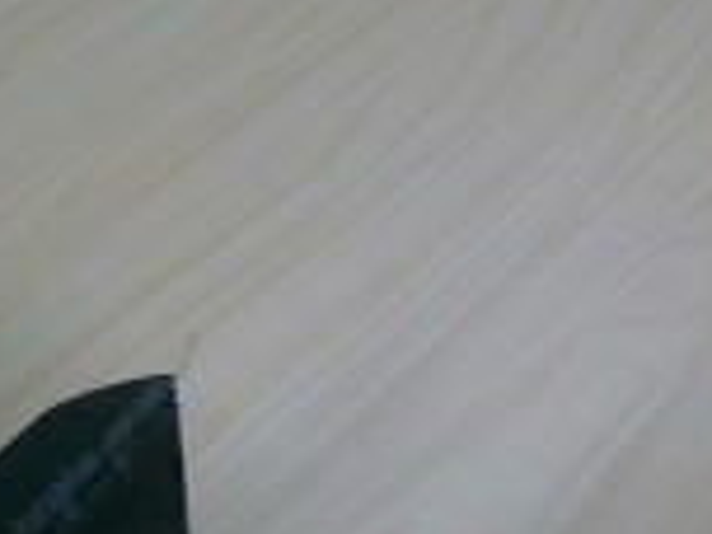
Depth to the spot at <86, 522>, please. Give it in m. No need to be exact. About 0.08 metres from the camera.
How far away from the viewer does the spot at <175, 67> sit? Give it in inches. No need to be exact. 15 inches, roughly.
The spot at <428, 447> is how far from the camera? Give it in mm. The spot at <428, 447> sits about 283 millimetres away.
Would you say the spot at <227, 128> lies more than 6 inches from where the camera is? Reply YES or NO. YES
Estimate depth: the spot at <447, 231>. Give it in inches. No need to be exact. Roughly 13 inches from the viewpoint.
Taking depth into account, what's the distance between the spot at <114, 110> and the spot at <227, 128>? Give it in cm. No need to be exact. Approximately 4 centimetres.
